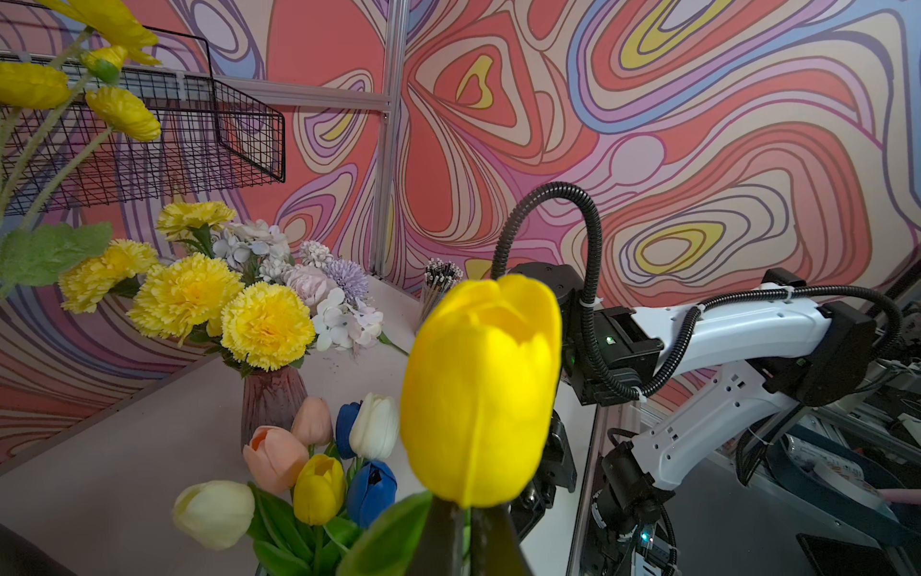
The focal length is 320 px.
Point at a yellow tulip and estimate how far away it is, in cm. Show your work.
Location: (321, 481)
Opposite edges: (296, 482), (344, 499)
Size in pixels = sqrt((344 - 296)^2 + (499 - 482)^2) = 51 px
Real size ≈ 3.3 cm
Distance from the camera = focal length * real size / size in pixels = 320 * 3.3 / 51 = 20.7 cm
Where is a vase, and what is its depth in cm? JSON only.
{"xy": [273, 390], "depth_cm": 42.1}
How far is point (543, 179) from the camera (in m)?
0.700
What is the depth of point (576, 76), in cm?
60.3
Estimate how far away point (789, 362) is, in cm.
36.4
